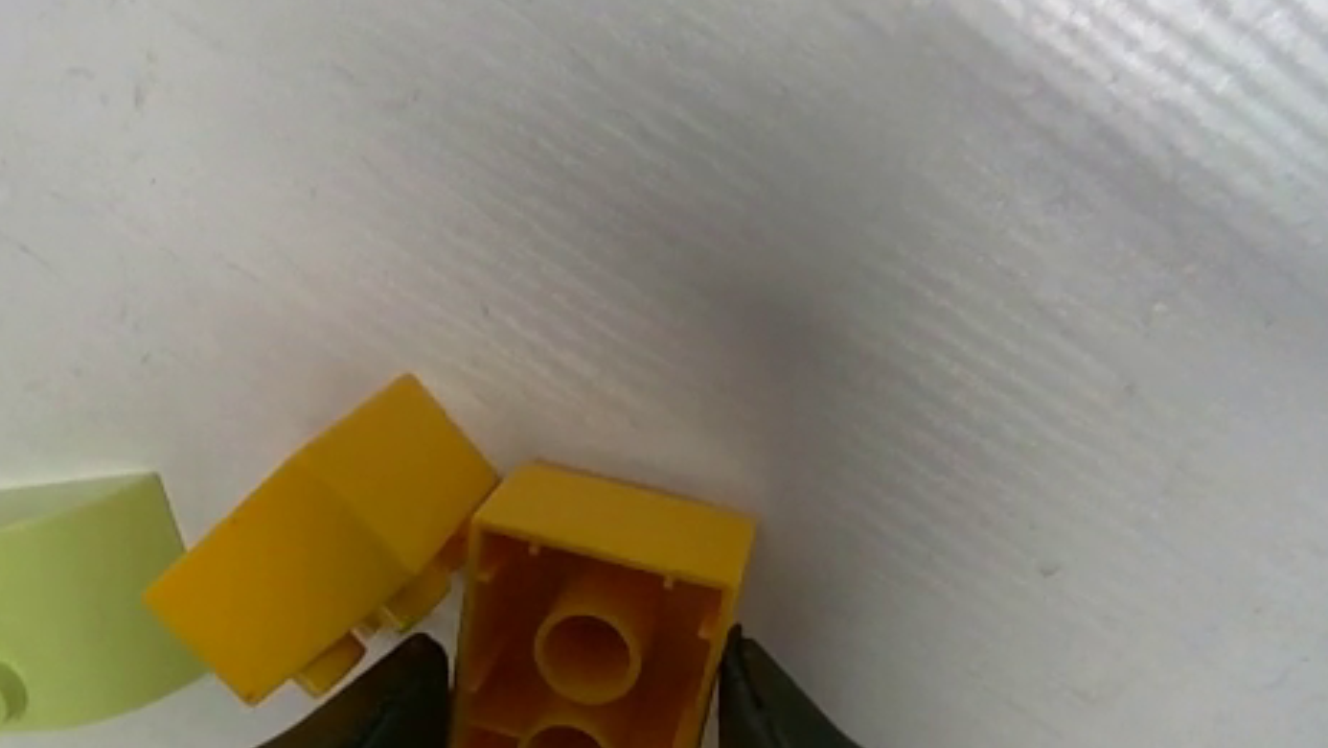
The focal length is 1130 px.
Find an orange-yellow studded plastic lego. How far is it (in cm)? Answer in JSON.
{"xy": [602, 594], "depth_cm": 13.1}
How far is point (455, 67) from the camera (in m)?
0.132
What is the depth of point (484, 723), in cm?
13.9
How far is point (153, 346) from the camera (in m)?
0.156
